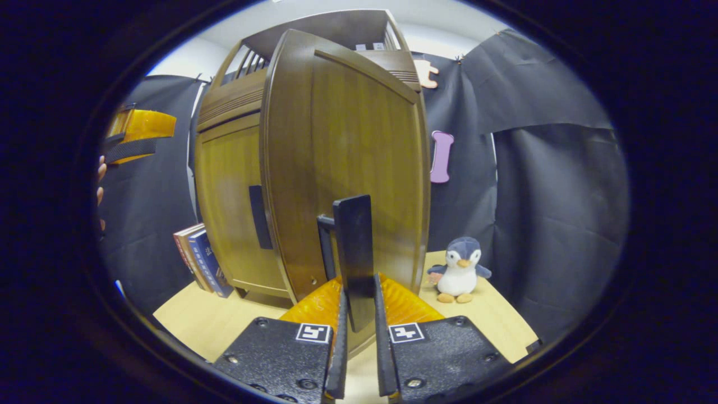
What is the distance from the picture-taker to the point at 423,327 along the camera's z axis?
0.066 m

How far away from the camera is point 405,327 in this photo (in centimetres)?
6.7

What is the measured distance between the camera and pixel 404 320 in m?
0.081

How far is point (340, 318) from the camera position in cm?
8.7

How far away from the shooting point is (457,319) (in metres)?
0.065

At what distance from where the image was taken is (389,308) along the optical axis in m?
0.095

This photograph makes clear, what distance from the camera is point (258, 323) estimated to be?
61 mm

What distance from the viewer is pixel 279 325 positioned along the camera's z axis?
6.5 centimetres
